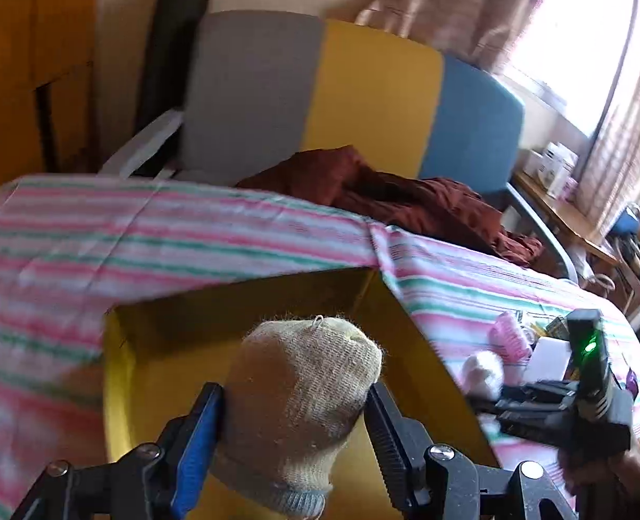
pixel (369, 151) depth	953 millimeters.
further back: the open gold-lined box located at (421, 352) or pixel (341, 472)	The open gold-lined box located at (421, 352).
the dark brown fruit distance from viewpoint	Not in this picture.
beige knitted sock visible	1.
